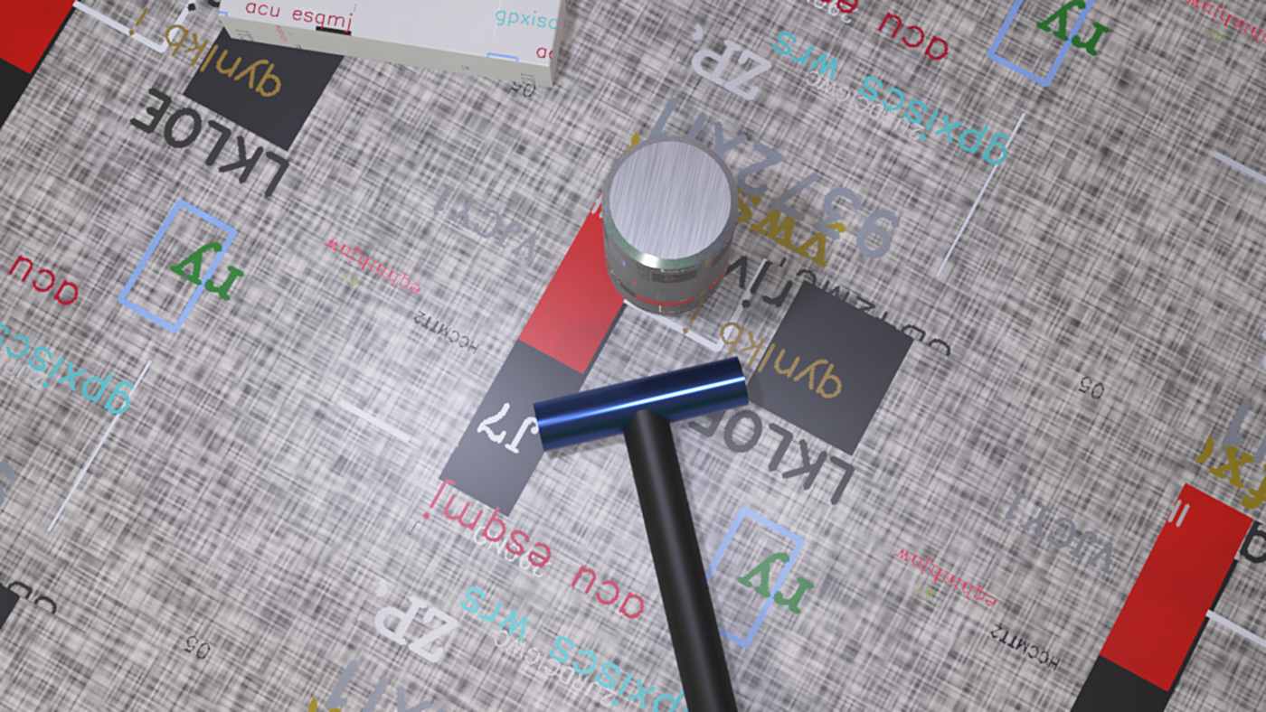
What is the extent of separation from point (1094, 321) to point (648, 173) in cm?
27.3

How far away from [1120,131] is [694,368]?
0.27 metres

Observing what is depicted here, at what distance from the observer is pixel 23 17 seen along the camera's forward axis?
3.598 feet

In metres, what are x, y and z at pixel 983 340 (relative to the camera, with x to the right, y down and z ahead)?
(0.187, -0.008, 1.064)

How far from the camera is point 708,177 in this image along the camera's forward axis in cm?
95.4

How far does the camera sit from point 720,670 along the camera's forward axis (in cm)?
101.2

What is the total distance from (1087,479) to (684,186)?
278 mm

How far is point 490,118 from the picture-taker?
108.6cm

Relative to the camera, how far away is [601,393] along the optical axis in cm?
103.6

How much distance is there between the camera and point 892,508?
104.9 cm

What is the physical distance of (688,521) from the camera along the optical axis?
1027 mm

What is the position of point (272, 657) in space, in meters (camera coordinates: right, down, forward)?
(-0.187, 0.157, 1.036)

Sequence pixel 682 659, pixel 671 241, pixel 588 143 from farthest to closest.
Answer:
pixel 588 143, pixel 682 659, pixel 671 241

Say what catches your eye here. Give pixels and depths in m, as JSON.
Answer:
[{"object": "hammer", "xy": [663, 498], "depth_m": 1.024}]

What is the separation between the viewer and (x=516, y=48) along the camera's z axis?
1053 mm

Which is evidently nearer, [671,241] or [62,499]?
[671,241]

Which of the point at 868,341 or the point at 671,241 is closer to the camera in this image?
the point at 671,241

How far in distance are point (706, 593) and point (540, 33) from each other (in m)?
0.31
